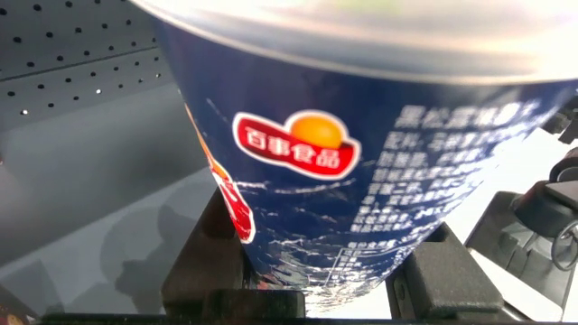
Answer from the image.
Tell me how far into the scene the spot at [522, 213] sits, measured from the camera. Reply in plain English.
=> The estimated depth of the spot at [522, 213] from the camera is 44.0 cm.
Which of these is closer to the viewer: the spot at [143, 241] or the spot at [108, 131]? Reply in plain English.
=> Depth-wise, of the spot at [143, 241] and the spot at [108, 131], the nearer is the spot at [143, 241].
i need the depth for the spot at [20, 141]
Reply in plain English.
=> The spot at [20, 141] sits 27.0 cm from the camera.
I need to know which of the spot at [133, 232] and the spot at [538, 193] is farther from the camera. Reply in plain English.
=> Between the spot at [133, 232] and the spot at [538, 193], the object deeper in the scene is the spot at [538, 193].
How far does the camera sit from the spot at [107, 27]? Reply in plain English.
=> From the lens, the spot at [107, 27] is about 30.7 cm away.
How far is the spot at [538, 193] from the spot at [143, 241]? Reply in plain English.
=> Straight-line distance, the spot at [538, 193] to the spot at [143, 241]: 51.3 cm.
